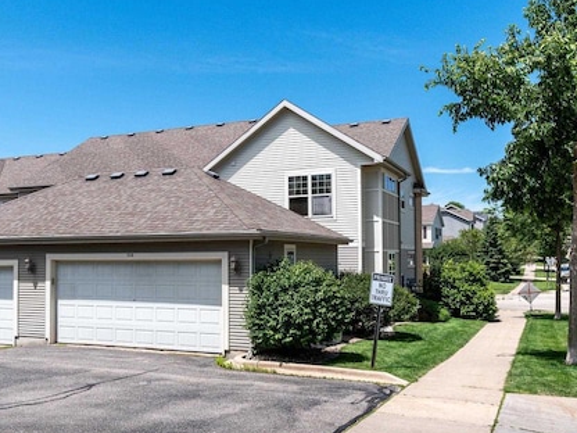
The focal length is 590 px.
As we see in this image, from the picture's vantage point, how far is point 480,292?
25586 millimetres

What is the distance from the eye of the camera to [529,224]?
81.3 feet

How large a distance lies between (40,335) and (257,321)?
7.08m

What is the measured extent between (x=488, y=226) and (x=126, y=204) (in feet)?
158

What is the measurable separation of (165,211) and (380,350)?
6.90 m

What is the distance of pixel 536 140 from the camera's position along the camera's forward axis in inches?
515

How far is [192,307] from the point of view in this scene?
15212 millimetres

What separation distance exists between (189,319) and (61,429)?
7.23 m

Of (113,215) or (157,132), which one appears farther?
(157,132)

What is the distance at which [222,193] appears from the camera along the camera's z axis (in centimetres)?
1754

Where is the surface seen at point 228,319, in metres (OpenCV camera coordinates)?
(-1.51, 2.58, 14.65)

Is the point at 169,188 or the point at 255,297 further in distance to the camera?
the point at 169,188

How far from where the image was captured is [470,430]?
8494mm

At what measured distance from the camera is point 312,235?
1766cm

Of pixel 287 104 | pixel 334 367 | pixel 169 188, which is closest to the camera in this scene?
pixel 334 367

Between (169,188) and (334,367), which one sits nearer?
(334,367)

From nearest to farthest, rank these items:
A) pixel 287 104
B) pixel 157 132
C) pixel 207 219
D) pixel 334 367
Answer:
pixel 334 367 → pixel 207 219 → pixel 287 104 → pixel 157 132

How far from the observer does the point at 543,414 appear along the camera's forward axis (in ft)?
31.7

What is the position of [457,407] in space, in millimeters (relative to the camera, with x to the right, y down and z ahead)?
(2770, 3156, 9948)

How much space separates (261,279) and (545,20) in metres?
8.79

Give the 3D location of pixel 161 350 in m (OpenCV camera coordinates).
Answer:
(-3.38, 3.56, 15.47)

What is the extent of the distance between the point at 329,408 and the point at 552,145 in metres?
7.58

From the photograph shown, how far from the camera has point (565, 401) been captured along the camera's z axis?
1061cm
